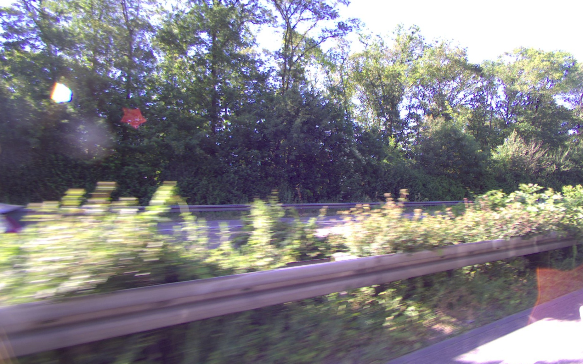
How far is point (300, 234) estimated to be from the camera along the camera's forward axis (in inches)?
171

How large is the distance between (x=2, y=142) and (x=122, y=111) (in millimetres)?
5307

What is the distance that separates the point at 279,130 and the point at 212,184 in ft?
18.5

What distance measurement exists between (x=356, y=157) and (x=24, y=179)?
20.3 metres

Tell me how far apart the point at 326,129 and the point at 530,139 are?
43.6 metres

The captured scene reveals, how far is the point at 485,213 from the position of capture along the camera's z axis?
16.3 ft

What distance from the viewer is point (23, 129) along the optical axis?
15.1 m

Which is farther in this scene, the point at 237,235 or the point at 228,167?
the point at 228,167

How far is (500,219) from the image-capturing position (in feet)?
15.5

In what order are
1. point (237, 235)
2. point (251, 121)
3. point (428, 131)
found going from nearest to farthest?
1. point (237, 235)
2. point (251, 121)
3. point (428, 131)

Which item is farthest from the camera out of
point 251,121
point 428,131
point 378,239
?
point 428,131

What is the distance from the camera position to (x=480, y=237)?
14.6 ft

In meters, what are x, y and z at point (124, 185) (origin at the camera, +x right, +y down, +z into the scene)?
(-8.98, 0.18, 16.74)

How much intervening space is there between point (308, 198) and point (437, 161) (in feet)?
52.0

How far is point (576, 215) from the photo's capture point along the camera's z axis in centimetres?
570

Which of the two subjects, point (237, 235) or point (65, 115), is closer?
point (237, 235)

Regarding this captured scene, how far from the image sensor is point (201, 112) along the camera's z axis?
23.1m

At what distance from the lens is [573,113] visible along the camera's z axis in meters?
59.3

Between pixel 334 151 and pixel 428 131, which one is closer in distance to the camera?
pixel 334 151

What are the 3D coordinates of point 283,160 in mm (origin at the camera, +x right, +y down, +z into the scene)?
(-591, -1473, 21907)

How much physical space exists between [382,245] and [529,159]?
50960 mm

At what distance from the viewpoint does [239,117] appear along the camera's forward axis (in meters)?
20.8

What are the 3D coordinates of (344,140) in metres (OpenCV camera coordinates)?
(4.24, -3.21, 24.56)
